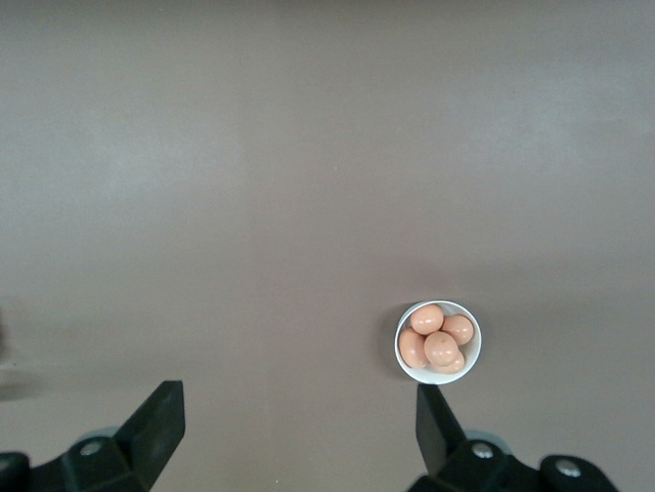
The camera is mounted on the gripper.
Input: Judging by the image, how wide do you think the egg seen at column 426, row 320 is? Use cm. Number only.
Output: 4.7
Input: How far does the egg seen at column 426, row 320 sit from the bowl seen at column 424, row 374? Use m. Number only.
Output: 0.078
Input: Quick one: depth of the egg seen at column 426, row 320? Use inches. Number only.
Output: 20.9
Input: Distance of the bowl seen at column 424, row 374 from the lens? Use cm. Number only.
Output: 54.4
